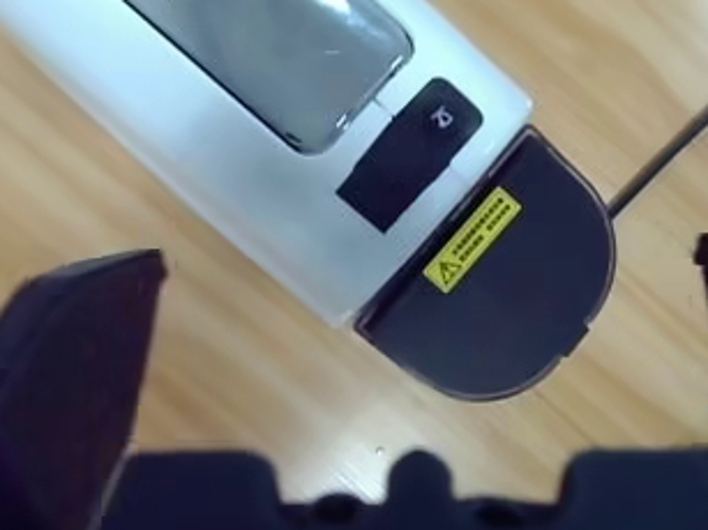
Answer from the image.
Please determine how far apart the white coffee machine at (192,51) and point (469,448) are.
Approximately 297mm
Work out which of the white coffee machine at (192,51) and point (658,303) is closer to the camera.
The white coffee machine at (192,51)
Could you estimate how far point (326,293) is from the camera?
Approximately 235mm
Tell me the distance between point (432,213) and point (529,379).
Approximately 89mm
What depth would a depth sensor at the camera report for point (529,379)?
Approximately 254mm
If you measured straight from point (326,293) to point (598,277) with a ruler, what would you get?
Approximately 106mm
